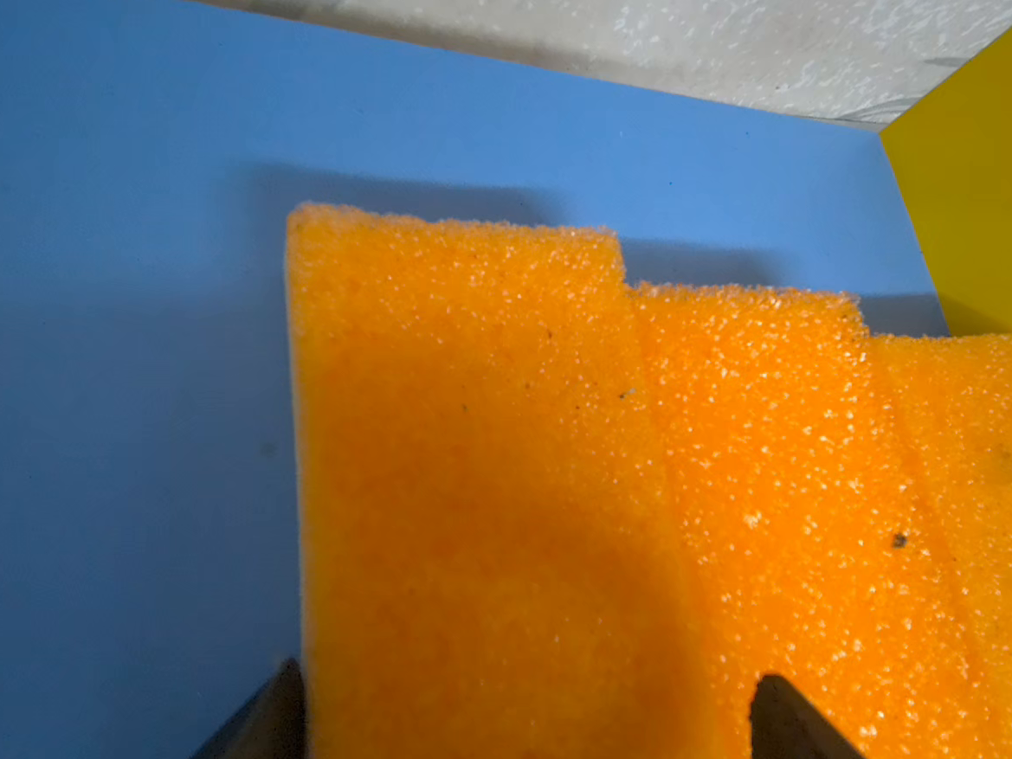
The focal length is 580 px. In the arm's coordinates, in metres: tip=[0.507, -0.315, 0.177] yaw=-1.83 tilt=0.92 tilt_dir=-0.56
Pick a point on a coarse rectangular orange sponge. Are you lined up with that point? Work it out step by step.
Coarse rectangular orange sponge: pixel (471, 491)
Going straight down, the gripper lands at: (522, 715)
Gap right in the image ~ -0.011 m
Gap up in the image ~ 0.032 m
Image right, in the arm's axes = (cos(yaw), sin(yaw)) = (cos(-1.83), sin(-1.83)) = (-0.256, -0.967)
Image up, in the arm's axes = (-sin(yaw), cos(yaw)) = (0.967, -0.256)
Move = gap right * image right + gap up * image up = -0.011 * (-0.256, -0.967) + 0.032 * (0.967, -0.256) = (0.034, 0.002) m
Target = tip + move = (0.507, -0.315) + (0.034, 0.002) = (0.541, -0.313) m
Length of the move = sqrt(0.034**2 + 0.002**2) = 0.034 m
Lined up (within 0.02 m)? 0.034 >= 0.02, so no
